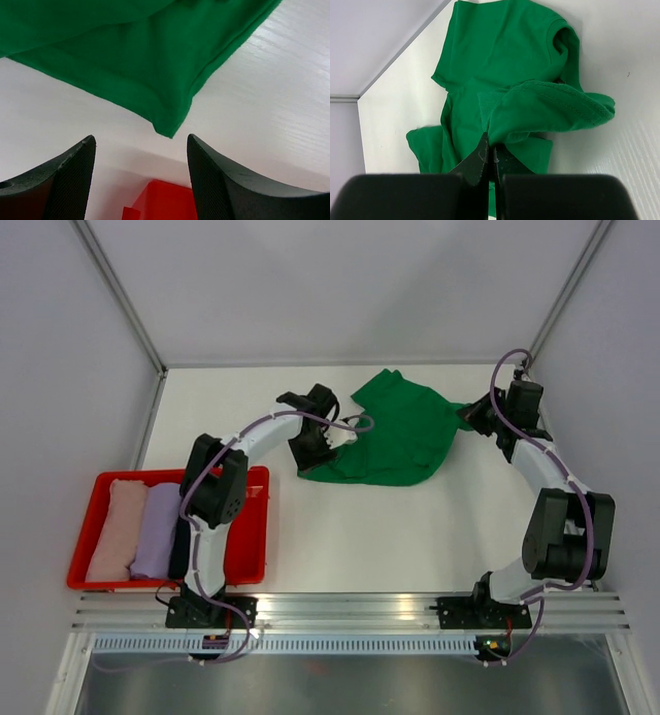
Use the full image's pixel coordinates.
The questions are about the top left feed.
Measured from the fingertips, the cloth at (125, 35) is 6 cm away.
